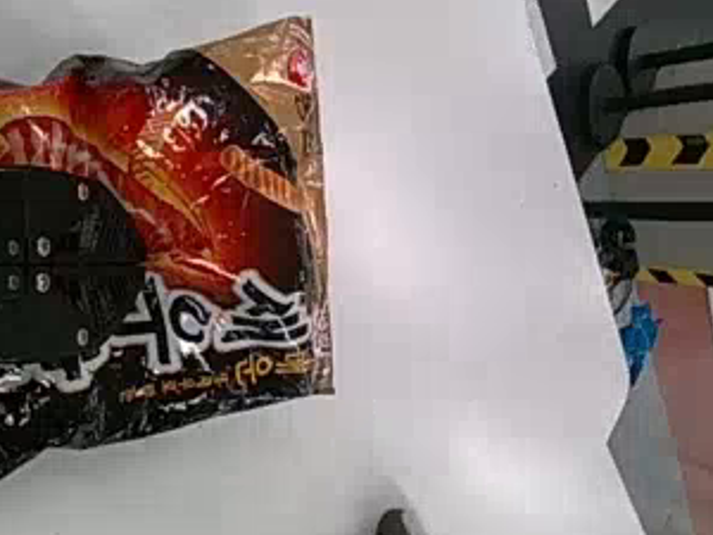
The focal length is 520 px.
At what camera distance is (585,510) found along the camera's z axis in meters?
0.70

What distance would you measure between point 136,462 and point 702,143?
90.20 inches

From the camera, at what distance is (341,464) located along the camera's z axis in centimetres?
33.1

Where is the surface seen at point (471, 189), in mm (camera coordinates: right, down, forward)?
(85, -59, 395)

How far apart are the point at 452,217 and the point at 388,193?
6.8cm

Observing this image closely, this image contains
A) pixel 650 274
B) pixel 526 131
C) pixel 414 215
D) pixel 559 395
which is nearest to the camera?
pixel 414 215

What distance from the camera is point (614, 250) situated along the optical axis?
2307 mm

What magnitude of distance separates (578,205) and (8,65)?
1.551ft

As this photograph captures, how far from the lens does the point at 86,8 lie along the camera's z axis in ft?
0.67

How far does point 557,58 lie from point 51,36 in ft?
6.68

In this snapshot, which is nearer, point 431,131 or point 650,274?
point 431,131

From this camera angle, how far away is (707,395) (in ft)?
12.22

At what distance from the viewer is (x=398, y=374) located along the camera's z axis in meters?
0.36

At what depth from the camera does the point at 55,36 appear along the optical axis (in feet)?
0.65

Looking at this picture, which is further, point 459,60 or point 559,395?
point 559,395

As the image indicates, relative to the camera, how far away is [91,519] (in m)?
0.23

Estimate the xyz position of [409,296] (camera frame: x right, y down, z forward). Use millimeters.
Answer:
(36, 19, 359)

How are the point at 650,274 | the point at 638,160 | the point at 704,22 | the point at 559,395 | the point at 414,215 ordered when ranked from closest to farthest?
the point at 414,215 → the point at 559,395 → the point at 638,160 → the point at 650,274 → the point at 704,22

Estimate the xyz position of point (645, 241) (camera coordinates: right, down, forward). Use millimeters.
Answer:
(1261, -116, 2386)

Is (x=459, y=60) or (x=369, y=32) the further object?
(x=459, y=60)

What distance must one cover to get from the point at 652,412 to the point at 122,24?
135.82 inches

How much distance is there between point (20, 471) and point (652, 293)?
10.269 feet

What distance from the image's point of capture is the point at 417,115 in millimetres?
346
